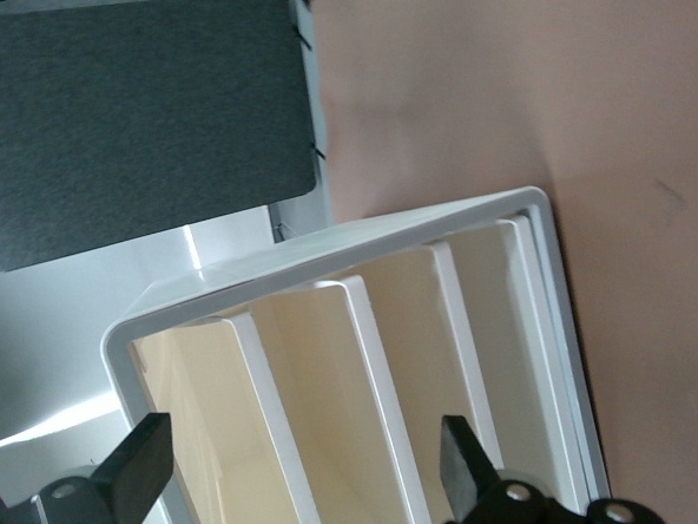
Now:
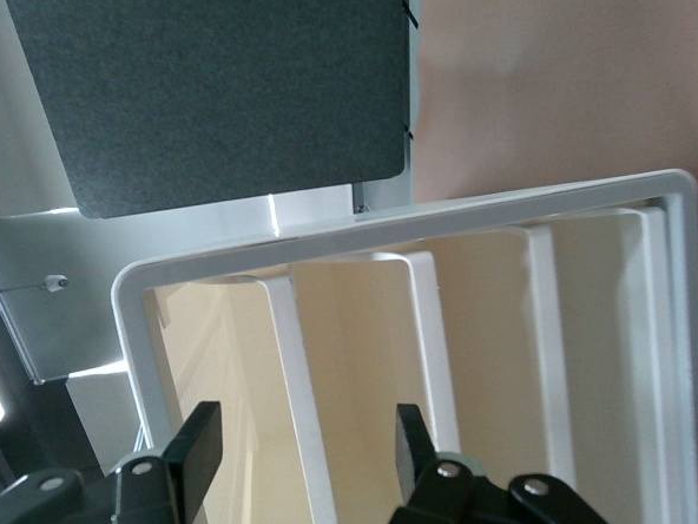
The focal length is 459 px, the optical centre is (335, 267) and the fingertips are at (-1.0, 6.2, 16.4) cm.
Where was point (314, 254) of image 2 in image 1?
[267, 291]
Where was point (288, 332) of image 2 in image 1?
[255, 357]
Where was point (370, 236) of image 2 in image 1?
[311, 270]
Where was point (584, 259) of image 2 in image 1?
[478, 262]
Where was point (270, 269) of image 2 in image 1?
[233, 308]
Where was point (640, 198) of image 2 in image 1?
[510, 211]
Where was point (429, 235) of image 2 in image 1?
[358, 262]
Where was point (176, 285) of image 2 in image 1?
[156, 333]
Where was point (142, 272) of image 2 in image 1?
[126, 327]
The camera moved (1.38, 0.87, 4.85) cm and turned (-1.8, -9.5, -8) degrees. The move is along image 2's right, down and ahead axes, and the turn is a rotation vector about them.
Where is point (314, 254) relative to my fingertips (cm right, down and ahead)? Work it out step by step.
Same point in image 1: (267, 291)
Lens distortion: small
With the camera's turn undone = (267, 291) rotated by (1.8, 9.5, 8) degrees = (342, 272)
Parallax in x = 342 − 314 = 28 px
Pixels from centre = 342 − 335 = 7 px
Depth = (focal length × move right − pixels from centre × move ahead) ÷ parallax = (459 × 1.38 − 7 × 4.85) ÷ 28 = (633.42 − 33.95) ÷ 28 = 599.47 ÷ 28 = 21.4 cm
Right of the camera = (x − centre x) × depth ÷ focal length = (314 − 335) × 21.4 ÷ 459 = -1.0 cm
Down from the camera = (y − centre y) × depth ÷ focal length = (254 − 267) × 21.4 ÷ 459 = -0.6 cm
From the fingertips = (right, down, depth) − fingertips = (-1.0, -0.6, 21.4) − (-1.0, 6.2, 16.4) = (0.0, -6.8, 5.0) cm
Between the fingers? no
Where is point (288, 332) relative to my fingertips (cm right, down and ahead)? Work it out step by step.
Same point in image 1: (255, 357)
Lens distortion: small
With the camera's turn undone = (255, 357) rotated by (1.8, 9.5, 8) degrees = (321, 334)
Parallax in x = 321 − 288 = 33 px
Pixels from centre = 321 − 335 = -14 px
Depth = (focal length × move right − pixels from centre × move ahead) ÷ parallax = (459 × 1.38 − (-14) × 4.85) ÷ 33 = (633.42 − (-67.9)) ÷ 33 = 701.32 ÷ 33 = 21.3 cm
Right of the camera = (x − centre x) × depth ÷ focal length = (288 − 335) × 21.3 ÷ 459 = -2.2 cm
Down from the camera = (y − centre y) × depth ÷ focal length = (332 − 267) × 21.3 ÷ 459 = 3.0 cm
From the fingertips = (right, down, depth) − fingertips = (-2.2, 3.0, 21.3) − (-1.0, 6.2, 16.4) = (-1.2, -3.2, 4.9) cm
Between the fingers? no
